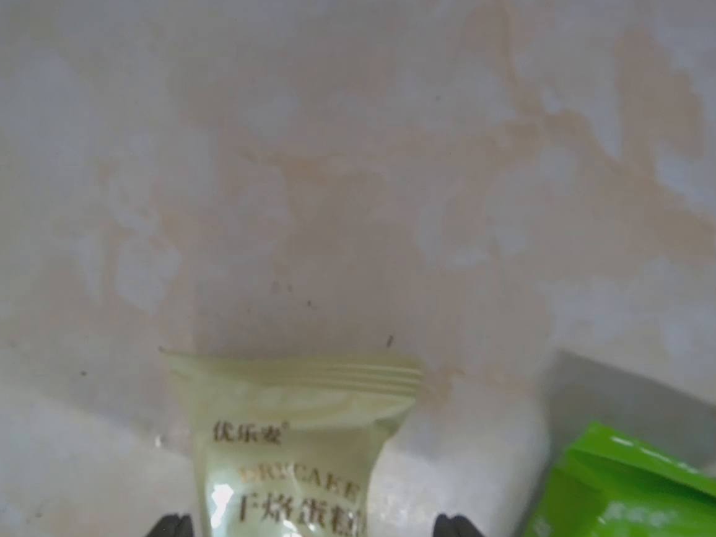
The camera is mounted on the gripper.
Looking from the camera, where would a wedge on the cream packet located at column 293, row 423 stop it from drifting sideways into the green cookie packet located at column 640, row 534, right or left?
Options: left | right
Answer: right
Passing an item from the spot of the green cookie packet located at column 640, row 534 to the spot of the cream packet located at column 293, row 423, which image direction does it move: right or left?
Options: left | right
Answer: left
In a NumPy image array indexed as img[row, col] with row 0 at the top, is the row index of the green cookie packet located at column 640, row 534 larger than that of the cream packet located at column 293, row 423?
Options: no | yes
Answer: yes
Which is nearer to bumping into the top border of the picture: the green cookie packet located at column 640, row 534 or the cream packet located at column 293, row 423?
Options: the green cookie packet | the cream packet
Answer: the cream packet
